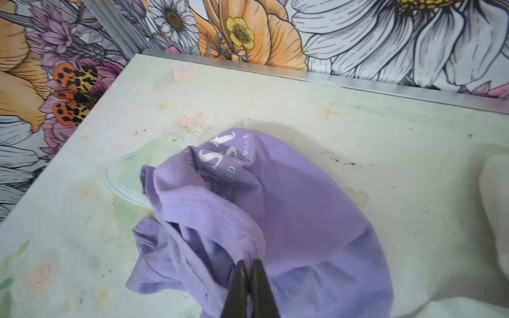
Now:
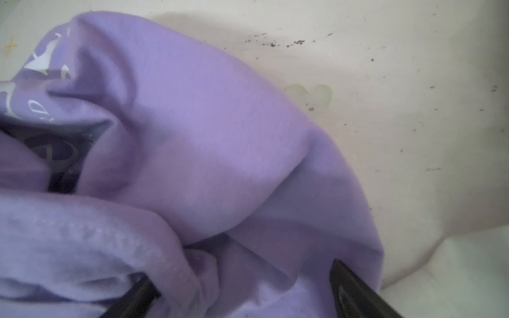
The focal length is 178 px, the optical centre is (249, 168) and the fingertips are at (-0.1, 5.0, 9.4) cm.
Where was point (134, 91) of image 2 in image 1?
[269, 173]
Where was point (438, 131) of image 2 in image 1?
[428, 238]
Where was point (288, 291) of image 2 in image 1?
[334, 308]
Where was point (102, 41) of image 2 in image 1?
[262, 148]
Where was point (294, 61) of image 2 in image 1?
[348, 173]
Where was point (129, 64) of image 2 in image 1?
[270, 160]
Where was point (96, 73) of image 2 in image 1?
[257, 162]
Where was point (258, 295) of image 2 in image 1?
[317, 305]
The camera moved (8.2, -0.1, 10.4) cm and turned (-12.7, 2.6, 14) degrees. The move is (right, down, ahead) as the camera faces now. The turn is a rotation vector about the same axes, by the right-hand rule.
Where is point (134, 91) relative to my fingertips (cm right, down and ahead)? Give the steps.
Match in image 1: (269, 173)
Lens distortion: small
Corrected for the turn = (269, 173) rotated by (12.7, -2.6, -14) degrees = (257, 129)
Disparity in x = 257 − 134 = 123 px
Pixels from centre = 257 − 249 = 8 px
Depth = (focal length × move right − pixels from centre × move ahead) ÷ disparity = (178 × 8.2 − 8 × 10.4) ÷ 123 = (1459.6 − 83.2) ÷ 123 = 1376.4 ÷ 123 = 11.2 cm
Right of the camera ≈ -7.2 cm
Down from the camera ≈ -4.6 cm
Offset = (right, down, depth) − fingertips = (-7.2, -4.6, 11.2) − (-0.1, 5.0, 9.4) = (-7.1, -9.6, 1.8) cm
Between the fingers? no
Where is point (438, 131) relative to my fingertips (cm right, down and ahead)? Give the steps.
Match in image 1: (428, 238)
Lens distortion: small, but non-square pixels can throw off triangulation
Depth by eye ≈ 11.1 cm
Right of the camera = (x − centre x) × depth ÷ focal length = (438 − 249) × 11.1 ÷ 178 = 11.8 cm
Down from the camera = (y − centre y) × depth ÷ focal length = (131 − 168) × 11.1 ÷ 178 = -2.3 cm
Offset = (right, down, depth) − fingertips = (11.8, -2.3, 11.1) − (-0.1, 5.0, 9.4) = (11.9, -7.3, 1.7) cm
Between the fingers? no
